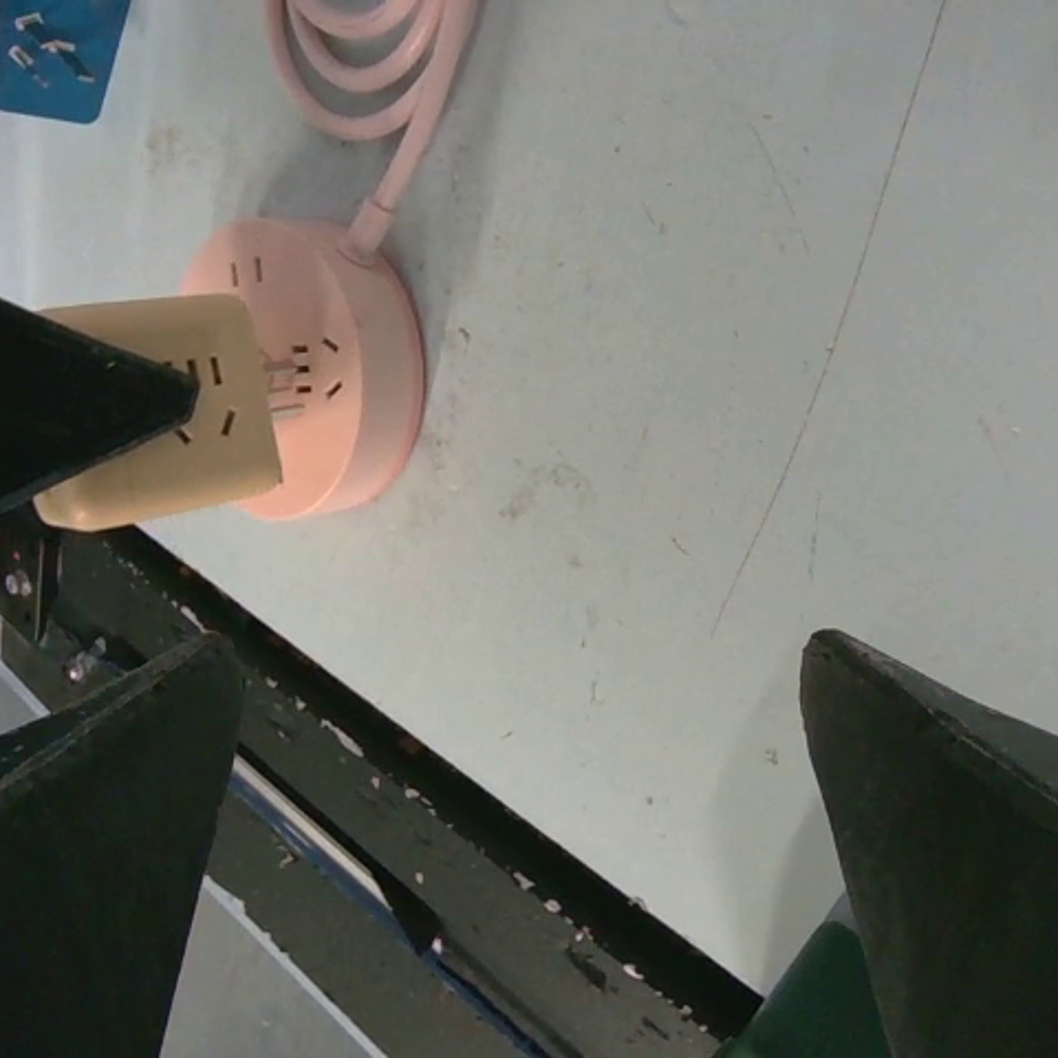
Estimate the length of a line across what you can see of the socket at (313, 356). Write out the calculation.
Real span ≈ 9.4 cm
Edge pixels: (277, 221), (353, 506)
Span in the image = √((353 − 277)² + (506 − 221)²) = 295 px
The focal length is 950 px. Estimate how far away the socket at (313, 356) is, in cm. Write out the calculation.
Distance = focal length × real span ÷ span in the image = 950 × 9.4 ÷ 295 = 30.3 cm
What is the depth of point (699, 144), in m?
0.242
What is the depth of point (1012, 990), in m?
0.084
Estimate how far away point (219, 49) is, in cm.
34.4
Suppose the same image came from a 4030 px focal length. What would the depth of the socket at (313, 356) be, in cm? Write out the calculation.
Distance = focal length × real span ÷ span in the image = 4030 × 9.4 ÷ 295 = 128.4 cm
